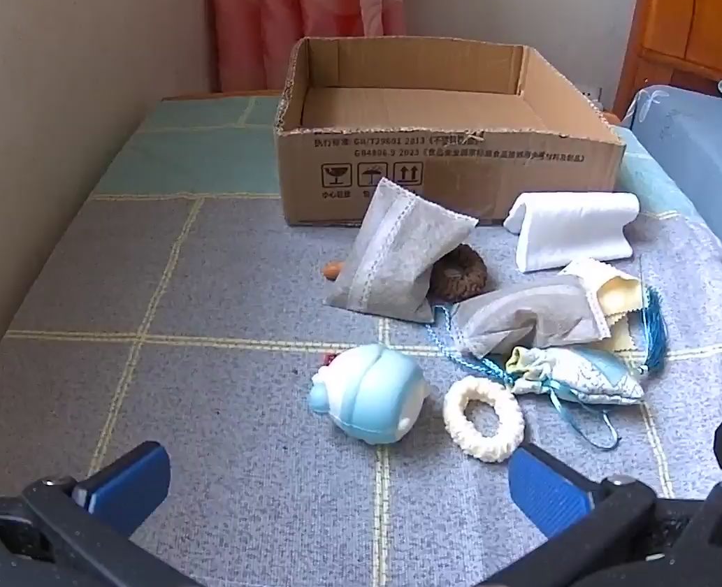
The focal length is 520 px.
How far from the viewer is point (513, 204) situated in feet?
1.187

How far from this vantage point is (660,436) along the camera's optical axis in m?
0.247

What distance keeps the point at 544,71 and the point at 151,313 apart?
0.423 m

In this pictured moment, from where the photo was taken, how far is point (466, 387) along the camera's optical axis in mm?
254

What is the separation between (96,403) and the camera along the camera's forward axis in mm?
256

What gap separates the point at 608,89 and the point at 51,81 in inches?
52.28

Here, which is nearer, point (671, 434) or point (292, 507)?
point (292, 507)

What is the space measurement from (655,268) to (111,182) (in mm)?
456

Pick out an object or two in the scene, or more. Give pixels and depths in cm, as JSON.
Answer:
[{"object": "brown scrunchie", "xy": [462, 272], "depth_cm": 31.4}, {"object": "light blue plush toy", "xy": [371, 397], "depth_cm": 22.0}, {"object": "blue tasselled pouch", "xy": [581, 383], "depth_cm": 24.3}, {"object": "folded white cloth", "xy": [574, 229], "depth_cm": 33.4}, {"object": "empty cardboard box", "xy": [451, 163], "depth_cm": 33.7}, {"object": "cream scrunchie", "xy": [483, 419], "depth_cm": 25.5}]

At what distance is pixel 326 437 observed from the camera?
9.77 inches

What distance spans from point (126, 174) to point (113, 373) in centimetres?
23.2

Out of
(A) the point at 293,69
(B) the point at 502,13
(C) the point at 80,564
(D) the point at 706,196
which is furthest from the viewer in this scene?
(B) the point at 502,13

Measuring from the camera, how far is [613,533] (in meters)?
0.071

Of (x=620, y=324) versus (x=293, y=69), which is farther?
(x=293, y=69)

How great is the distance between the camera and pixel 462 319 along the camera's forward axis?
0.970 ft

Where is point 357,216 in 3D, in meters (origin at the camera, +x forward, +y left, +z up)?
(0.365, 0.002, 0.054)

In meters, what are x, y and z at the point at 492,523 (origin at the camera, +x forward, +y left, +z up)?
(0.214, -0.060, -0.103)

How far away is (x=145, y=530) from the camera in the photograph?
0.672ft
